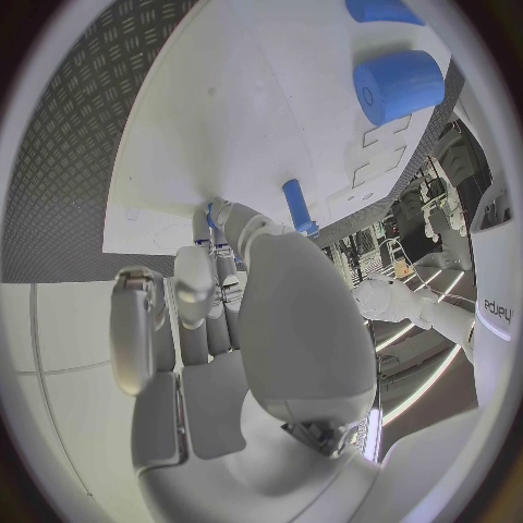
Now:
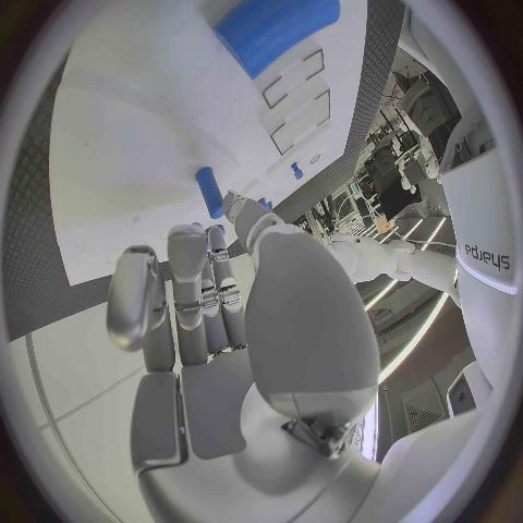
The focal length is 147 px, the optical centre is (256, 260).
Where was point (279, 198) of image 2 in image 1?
[324, 224]
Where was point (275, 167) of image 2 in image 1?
[336, 195]
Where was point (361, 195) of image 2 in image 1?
[383, 235]
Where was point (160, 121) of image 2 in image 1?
[284, 115]
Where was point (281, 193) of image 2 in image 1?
[328, 220]
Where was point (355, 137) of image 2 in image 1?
[401, 183]
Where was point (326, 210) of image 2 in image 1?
[353, 245]
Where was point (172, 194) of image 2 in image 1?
[251, 193]
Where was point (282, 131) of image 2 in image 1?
[364, 169]
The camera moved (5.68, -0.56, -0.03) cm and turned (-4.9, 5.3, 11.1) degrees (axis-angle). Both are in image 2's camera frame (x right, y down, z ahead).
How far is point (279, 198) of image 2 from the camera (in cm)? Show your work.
In image 1: (324, 224)
Lens distortion: too large to triangulate
Depth by eye: about 30.8 cm
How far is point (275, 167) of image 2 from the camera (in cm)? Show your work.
In image 1: (336, 195)
Lens distortion: too large to triangulate
Depth by eye: about 19.0 cm
